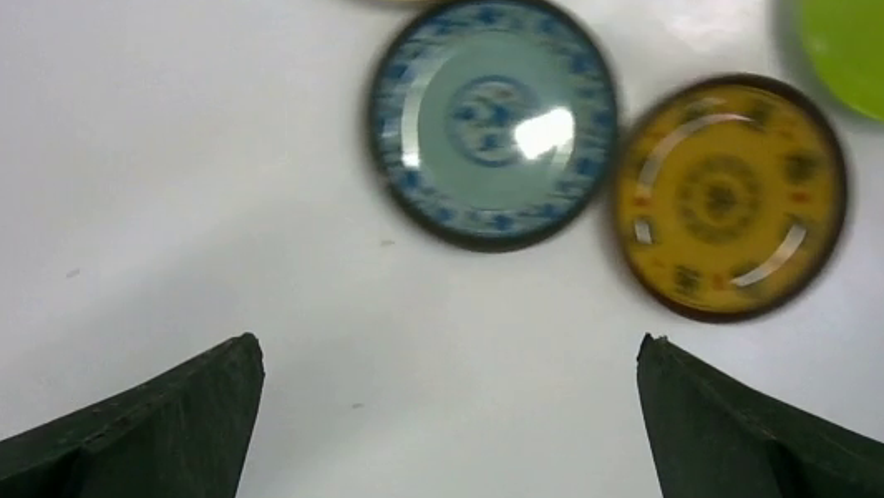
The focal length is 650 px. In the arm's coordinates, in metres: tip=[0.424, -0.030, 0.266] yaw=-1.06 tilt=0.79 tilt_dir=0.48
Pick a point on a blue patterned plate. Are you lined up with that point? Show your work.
Blue patterned plate: pixel (491, 100)
Spot straight below the gripper: (451, 266)
Error right in the picture ≈ 0.025 m
Error up in the picture ≈ 0.100 m
Picture right, in the arm's axes = (cos(yaw), sin(yaw)) = (cos(-1.06), sin(-1.06)) = (0.489, -0.872)
Picture up, in the arm's axes = (-sin(yaw), cos(yaw)) = (0.872, 0.489)
Move = error right × picture right + error up × picture up = 0.025 × (0.489, -0.872) + 0.100 × (0.872, 0.489) = (0.099, 0.027) m
Target = tip + move = (0.424, -0.030) + (0.099, 0.027) = (0.523, -0.003) m
Length of the move = √(0.099² + 0.027²) = 0.103 m
Lined up (within 0.02 m)? 0.103 ≥ 0.02, so no
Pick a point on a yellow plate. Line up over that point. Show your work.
Yellow plate: pixel (730, 208)
Spot straight below the gripper: (451, 266)
Error right in the picture ≈ 0.175 m
Error up in the picture ≈ 0.034 m
Picture right, in the arm's axes = (cos(yaw), sin(yaw)) = (cos(-1.06), sin(-1.06)) = (0.489, -0.872)
Picture up, in the arm's axes = (-sin(yaw), cos(yaw)) = (0.872, 0.489)
Move = error right × picture right + error up × picture up = 0.175 × (0.489, -0.872) + 0.034 × (0.872, 0.489) = (0.115, -0.136) m
Target = tip + move = (0.424, -0.030) + (0.115, -0.136) = (0.539, -0.166) m
Length of the move = √(0.115² + (-0.136)²) = 0.178 m
Lined up before the move (within 0.02 m)? 0.178 ≥ 0.02, so no
